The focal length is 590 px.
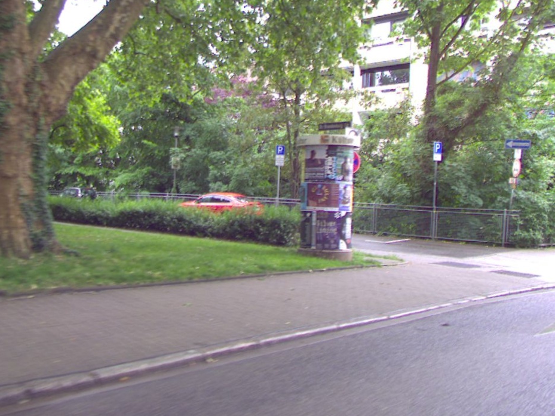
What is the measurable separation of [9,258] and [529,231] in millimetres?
17503

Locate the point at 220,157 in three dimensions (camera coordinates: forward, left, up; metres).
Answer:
(32.38, 3.15, 2.65)

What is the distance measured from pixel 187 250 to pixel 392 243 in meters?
9.26

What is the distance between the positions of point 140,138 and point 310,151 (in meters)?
23.2

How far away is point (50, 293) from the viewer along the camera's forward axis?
7.56 m

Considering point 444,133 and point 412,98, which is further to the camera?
point 412,98

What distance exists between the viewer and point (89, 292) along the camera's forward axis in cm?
787

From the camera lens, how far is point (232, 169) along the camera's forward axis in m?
29.4

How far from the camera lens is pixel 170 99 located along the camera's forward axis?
3282cm

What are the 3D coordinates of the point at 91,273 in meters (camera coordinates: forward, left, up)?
(8.58, 2.79, -0.94)

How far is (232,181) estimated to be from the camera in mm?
29140

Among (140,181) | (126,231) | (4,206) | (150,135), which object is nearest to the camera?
(4,206)

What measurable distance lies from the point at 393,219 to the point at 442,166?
265 centimetres

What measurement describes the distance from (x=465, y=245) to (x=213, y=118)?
1627 cm

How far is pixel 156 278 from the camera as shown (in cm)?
915

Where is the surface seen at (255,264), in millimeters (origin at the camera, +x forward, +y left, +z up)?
(11594, 454, -1042)

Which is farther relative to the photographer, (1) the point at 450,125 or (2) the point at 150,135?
(2) the point at 150,135

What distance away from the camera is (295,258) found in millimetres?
12639

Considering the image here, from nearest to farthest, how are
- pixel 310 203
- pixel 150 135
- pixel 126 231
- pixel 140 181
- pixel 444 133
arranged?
pixel 310 203, pixel 126 231, pixel 444 133, pixel 140 181, pixel 150 135

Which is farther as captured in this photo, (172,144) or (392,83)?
(392,83)

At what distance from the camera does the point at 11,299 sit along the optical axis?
23.2 feet

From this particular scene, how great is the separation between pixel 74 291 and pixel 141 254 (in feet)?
9.19

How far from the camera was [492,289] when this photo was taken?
37.4 feet
